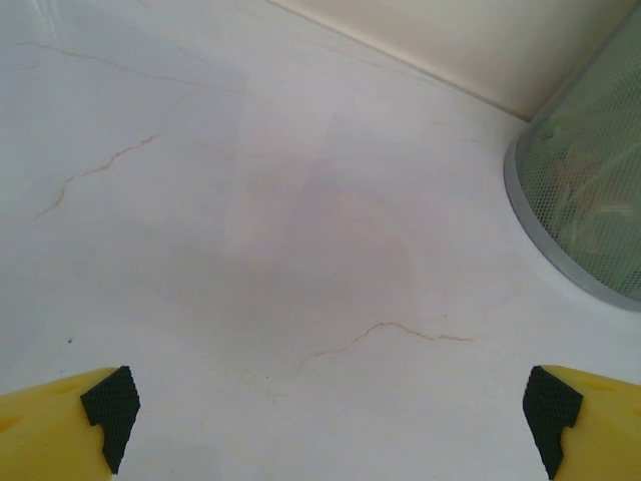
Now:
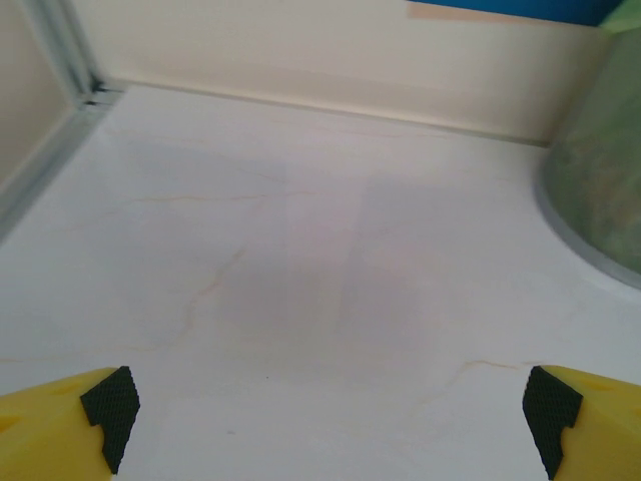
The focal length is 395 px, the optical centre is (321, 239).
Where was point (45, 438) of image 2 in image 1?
on the gripper
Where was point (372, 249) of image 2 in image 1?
[314, 177]
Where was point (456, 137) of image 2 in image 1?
[440, 87]
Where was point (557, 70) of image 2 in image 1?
[566, 39]
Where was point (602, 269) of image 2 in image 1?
[549, 258]
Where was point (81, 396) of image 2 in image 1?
on the gripper
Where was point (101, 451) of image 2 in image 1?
on the gripper
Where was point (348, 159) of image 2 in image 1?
[315, 76]
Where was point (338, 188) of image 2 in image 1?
[295, 103]
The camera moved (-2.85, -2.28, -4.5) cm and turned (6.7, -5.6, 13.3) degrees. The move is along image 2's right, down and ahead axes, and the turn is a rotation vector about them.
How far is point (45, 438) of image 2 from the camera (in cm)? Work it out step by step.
In image 1: it moves with the camera, so can't triangulate
Depth ≈ 6.6 cm
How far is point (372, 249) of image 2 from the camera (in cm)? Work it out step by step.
In image 1: (314, 177)
Lens distortion: small
Corrected for the turn = (314, 177) rotated by (-6.7, 5.6, -13.3) degrees = (344, 222)
Shift in x = 344 - 372 = -28 px
Pixels from centre = 344 - 321 = 23 px
Depth = (focal length · move right - pixels from centre · move ahead) / shift = (395 · (-2.85) - 23 · (-4.5)) / (-28) = (-1125.75 - (-103.5)) / (-28) = -1022.25 / (-28) = 36.5 cm
